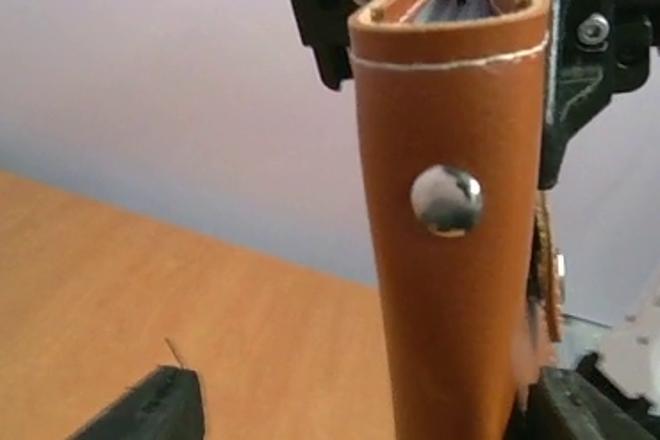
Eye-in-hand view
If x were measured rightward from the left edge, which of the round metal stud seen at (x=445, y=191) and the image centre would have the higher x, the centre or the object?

The object.

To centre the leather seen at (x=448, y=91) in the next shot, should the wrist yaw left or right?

Right.

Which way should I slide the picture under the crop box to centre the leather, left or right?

Left.

